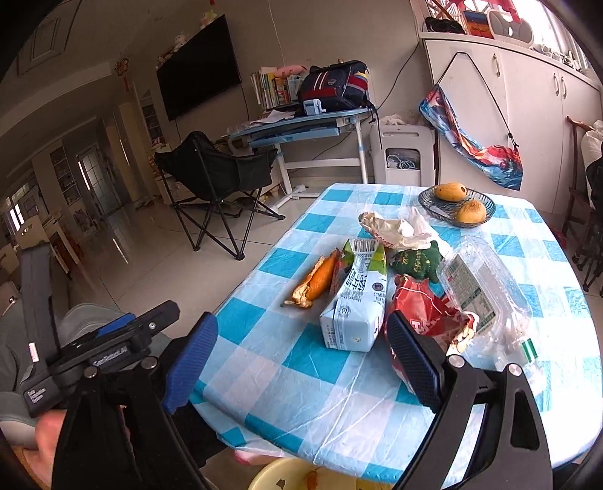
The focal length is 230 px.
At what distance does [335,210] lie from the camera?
426 millimetres

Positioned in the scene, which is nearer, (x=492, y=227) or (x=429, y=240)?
(x=429, y=240)

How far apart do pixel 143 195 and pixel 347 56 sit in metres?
3.910

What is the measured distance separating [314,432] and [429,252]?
0.223 m

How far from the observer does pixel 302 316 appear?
0.805 ft

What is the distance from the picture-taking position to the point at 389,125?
1.012m

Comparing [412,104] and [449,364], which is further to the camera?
[412,104]

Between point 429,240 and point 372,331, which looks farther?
point 429,240

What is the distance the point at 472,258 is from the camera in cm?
16.3

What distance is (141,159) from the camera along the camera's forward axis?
9.451 feet

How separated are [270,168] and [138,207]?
10.610ft

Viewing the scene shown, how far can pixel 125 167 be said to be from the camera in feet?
10.201

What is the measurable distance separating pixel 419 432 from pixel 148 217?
3.060m

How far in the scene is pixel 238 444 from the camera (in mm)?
225

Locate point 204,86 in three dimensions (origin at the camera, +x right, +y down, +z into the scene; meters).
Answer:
(-0.859, -1.481, 1.525)

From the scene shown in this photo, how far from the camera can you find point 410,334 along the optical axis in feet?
0.279

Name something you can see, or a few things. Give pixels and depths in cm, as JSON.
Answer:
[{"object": "milk carton", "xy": [354, 305], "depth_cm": 17.8}]

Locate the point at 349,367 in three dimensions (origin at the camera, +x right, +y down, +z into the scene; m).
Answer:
(0.042, 0.100, 0.183)
